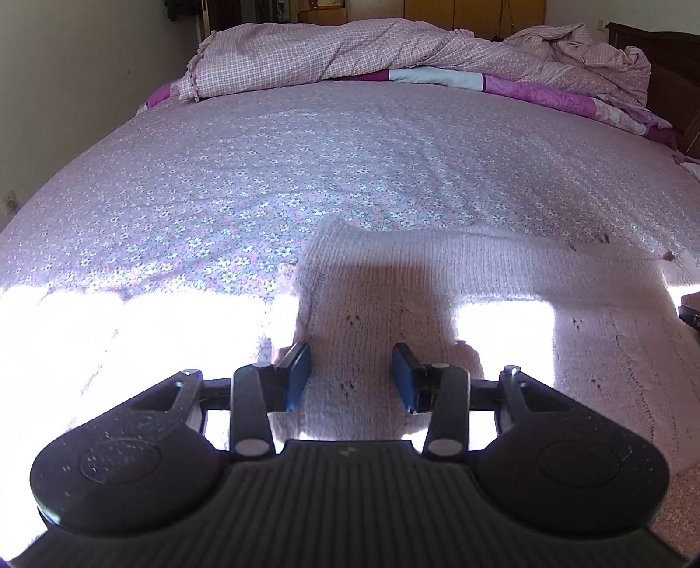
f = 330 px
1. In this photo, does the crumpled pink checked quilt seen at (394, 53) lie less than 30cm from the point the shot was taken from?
No
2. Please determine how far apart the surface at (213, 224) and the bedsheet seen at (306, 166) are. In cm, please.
Around 14.0cm
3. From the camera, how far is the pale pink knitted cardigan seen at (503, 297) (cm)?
Around 20.7cm
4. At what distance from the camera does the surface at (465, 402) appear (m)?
Around 0.078m
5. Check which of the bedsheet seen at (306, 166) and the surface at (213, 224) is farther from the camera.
The bedsheet seen at (306, 166)
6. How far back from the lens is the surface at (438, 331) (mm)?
Around 183mm
